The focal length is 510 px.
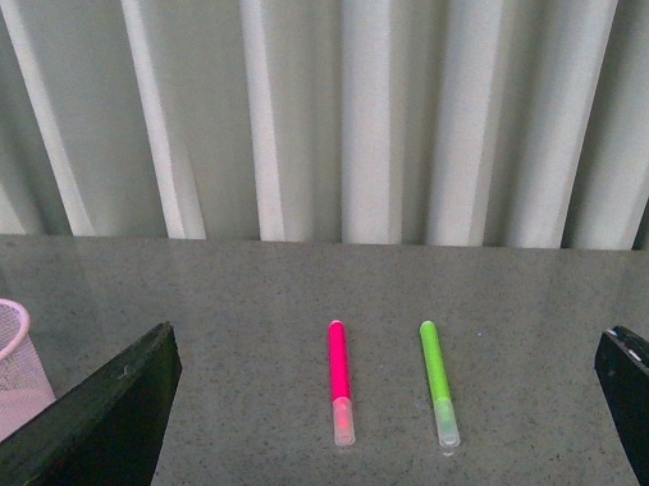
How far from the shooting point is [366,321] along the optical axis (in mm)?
523

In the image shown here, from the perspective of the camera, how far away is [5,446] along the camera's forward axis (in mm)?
69

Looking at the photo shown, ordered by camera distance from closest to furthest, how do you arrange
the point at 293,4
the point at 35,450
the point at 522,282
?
1. the point at 35,450
2. the point at 293,4
3. the point at 522,282

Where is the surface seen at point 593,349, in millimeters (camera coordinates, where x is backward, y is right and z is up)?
(-480, 256, -102)

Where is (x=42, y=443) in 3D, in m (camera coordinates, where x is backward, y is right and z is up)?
(-0.069, -0.038, -0.027)

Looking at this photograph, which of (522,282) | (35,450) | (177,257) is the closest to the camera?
(35,450)

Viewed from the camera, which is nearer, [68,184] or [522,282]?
[522,282]

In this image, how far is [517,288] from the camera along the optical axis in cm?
57.0

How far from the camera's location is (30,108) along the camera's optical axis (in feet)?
2.037

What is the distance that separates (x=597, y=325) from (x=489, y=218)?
0.192 m

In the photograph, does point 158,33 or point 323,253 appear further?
point 323,253

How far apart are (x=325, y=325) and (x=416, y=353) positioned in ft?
0.314

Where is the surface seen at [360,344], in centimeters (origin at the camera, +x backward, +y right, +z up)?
(-49.2, 3.5, -9.7)

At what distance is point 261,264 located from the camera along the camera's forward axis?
24.56 inches

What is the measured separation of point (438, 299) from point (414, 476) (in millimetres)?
220

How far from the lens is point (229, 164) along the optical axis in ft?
2.136

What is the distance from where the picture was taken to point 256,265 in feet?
2.038

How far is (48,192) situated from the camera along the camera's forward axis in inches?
27.40

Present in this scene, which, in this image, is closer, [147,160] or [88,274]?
[88,274]

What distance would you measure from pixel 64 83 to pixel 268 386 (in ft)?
1.339

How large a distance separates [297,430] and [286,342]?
0.105m

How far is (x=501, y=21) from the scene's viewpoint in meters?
0.491

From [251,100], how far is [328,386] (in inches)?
12.38
